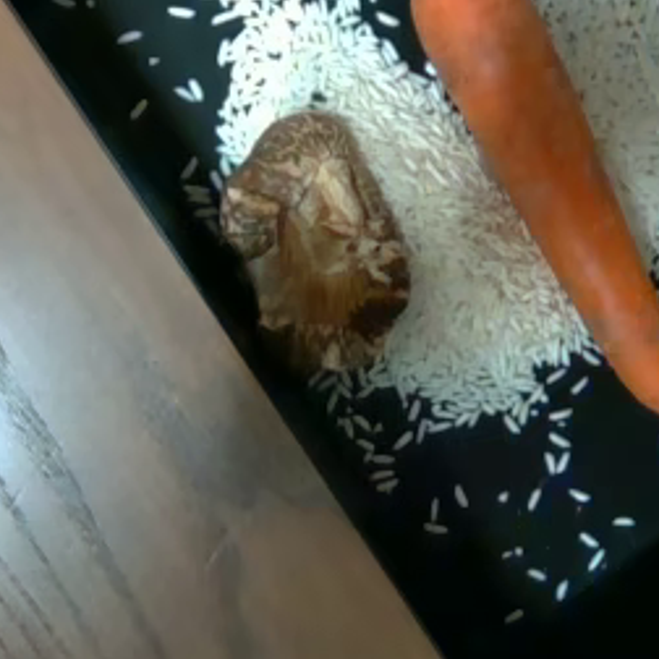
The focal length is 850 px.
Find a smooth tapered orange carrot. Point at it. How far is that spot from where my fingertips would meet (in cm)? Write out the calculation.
Where the fingertips would meet: at (299, 588), depth ≈ 9.5 cm
Smooth tapered orange carrot: at (477, 22), depth ≈ 20.9 cm
Ahead = object depth - fingertip depth = 20.9 - 9.5 = 11.4 cm
Right of the fingertips ≈ 4.3 cm
Down from the fingertips ≈ -9.9 cm
Distance = √(ahead² + right² + down²) = √(11.4² + 4.3² + (-9.9)²) = 15.7 cm
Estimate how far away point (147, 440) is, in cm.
23.2
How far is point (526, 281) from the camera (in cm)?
23.9
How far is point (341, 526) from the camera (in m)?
0.241
